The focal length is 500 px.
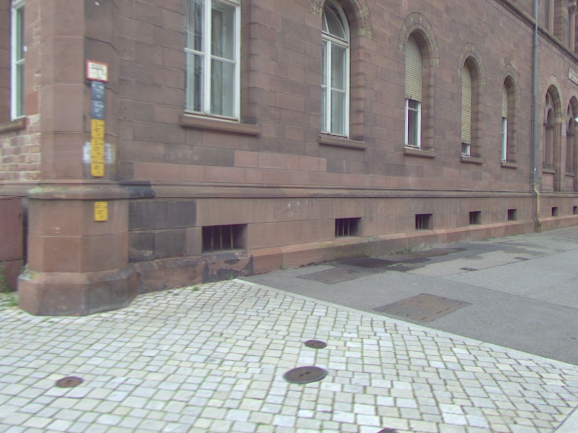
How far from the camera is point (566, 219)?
2124 centimetres

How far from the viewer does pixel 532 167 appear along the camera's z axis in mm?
18415

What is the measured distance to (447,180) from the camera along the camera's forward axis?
13.2 metres

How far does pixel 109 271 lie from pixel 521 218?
15.4 meters

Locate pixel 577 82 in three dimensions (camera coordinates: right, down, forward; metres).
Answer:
(12.81, -5.78, 23.00)

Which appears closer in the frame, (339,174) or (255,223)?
(255,223)

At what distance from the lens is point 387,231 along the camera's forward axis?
10699 mm

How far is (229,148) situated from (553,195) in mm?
16949

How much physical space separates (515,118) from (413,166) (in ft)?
24.8

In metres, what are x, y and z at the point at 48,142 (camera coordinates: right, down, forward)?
(-2.61, -0.77, 5.27)

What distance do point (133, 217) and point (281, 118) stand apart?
3.21 meters

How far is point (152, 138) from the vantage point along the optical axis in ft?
20.9

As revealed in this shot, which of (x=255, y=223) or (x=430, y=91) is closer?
(x=255, y=223)

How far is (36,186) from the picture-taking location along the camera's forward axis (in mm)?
5325

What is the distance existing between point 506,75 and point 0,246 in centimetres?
1532

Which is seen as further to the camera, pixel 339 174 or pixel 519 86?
pixel 519 86

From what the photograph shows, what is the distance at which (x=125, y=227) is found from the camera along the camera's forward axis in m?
5.78

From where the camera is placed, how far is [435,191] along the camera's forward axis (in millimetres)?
12483

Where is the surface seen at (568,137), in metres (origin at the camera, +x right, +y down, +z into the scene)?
(12.53, -3.45, 23.25)

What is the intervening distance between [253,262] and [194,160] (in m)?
1.73

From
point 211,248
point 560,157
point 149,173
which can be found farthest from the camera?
point 560,157

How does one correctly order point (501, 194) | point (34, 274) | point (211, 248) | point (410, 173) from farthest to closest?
1. point (501, 194)
2. point (410, 173)
3. point (211, 248)
4. point (34, 274)

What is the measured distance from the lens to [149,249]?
6.29m
